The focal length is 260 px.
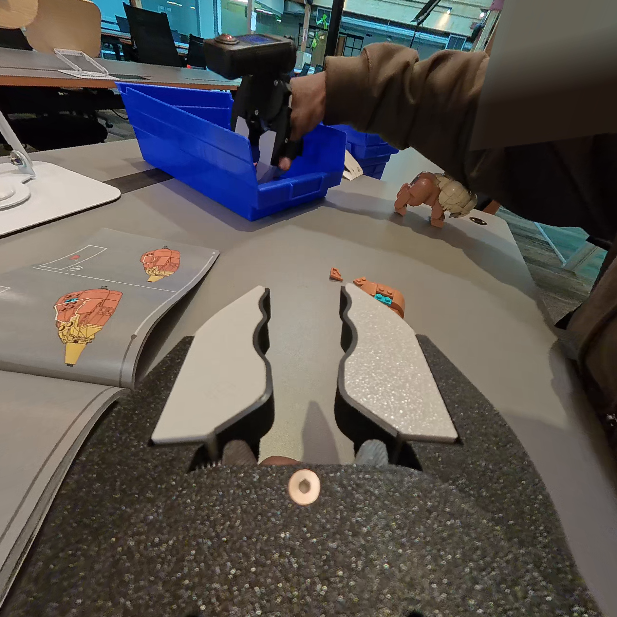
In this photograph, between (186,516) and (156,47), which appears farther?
(156,47)

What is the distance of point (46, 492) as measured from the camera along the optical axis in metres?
0.113

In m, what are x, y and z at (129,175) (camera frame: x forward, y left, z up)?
(0.402, 0.275, 0.205)

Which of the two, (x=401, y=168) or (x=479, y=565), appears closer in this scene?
(x=479, y=565)

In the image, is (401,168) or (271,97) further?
(401,168)

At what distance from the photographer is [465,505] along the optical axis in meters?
0.048

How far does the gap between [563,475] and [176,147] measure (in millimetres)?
537

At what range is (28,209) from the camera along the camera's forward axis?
11.21 inches

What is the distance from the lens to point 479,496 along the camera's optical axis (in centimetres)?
5.2

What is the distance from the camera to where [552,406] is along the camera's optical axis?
0.738ft

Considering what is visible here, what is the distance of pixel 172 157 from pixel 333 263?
0.298 meters

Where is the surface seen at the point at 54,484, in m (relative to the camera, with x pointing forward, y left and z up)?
(0.115, 0.111, -0.077)

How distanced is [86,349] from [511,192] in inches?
20.03

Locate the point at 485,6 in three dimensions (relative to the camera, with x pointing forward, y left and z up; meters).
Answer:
(4.876, -3.284, 5.613)

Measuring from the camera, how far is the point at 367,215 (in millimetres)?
460

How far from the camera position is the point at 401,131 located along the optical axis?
39.0 cm

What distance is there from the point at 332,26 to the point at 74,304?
1600 millimetres

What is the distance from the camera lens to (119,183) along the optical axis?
0.377 meters

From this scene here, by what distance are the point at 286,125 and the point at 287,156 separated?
0.149ft

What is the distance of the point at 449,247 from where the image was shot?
0.423 meters

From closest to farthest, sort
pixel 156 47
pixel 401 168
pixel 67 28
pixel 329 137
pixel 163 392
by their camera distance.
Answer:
pixel 163 392 → pixel 329 137 → pixel 401 168 → pixel 67 28 → pixel 156 47

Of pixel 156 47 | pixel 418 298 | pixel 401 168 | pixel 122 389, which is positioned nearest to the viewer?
pixel 122 389

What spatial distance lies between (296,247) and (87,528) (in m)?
0.314
